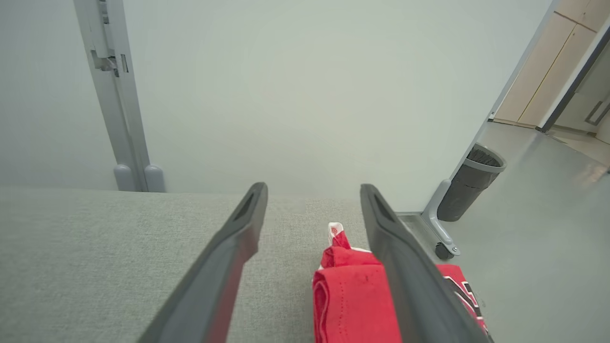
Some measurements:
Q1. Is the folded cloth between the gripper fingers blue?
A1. No, the folded cloth is red.

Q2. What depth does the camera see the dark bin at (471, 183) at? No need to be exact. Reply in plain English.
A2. Depth: 35 inches.

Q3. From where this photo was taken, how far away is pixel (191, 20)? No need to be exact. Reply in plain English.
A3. Roughly 18 inches.

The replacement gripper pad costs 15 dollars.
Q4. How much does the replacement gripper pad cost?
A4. The replacement gripper pad costs 15 dollars.

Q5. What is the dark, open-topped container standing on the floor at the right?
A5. A waste bin

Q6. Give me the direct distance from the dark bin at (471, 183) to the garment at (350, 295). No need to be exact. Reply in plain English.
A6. The distance is about 37 inches.

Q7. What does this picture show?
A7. Two gripper fingers reach toward a folded red cloth on a grey surface, with a pale panel behind it and a bin on the floor to the right.

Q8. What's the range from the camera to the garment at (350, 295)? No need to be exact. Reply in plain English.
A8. About 7 inches.

